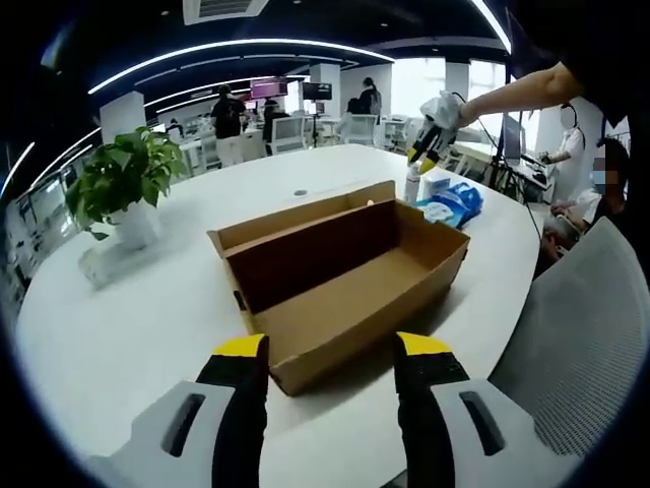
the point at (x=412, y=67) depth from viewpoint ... 393 cm.
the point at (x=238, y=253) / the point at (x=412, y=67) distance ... 625 cm.
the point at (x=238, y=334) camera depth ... 24 cm.
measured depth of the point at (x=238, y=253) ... 24 cm.
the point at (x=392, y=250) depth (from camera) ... 38 cm.
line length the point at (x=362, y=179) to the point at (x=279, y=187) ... 27 cm.
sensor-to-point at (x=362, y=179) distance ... 70 cm.
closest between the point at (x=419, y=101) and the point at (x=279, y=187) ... The point at (x=279, y=187).
